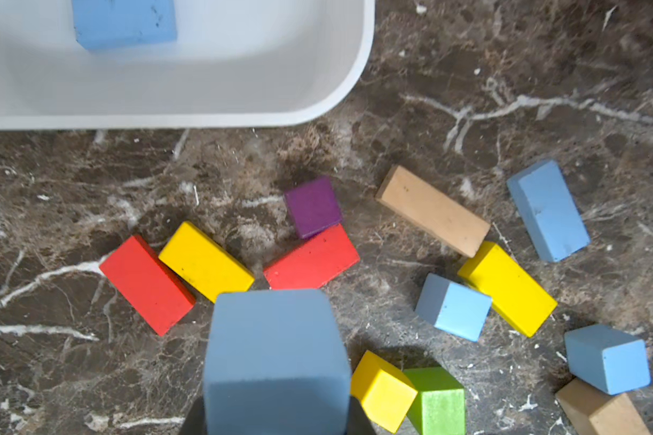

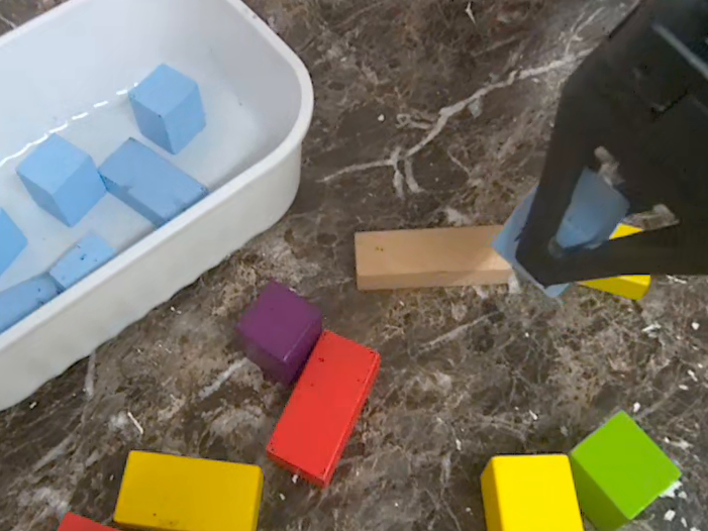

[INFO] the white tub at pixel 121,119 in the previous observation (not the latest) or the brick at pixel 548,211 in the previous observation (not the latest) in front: the white tub
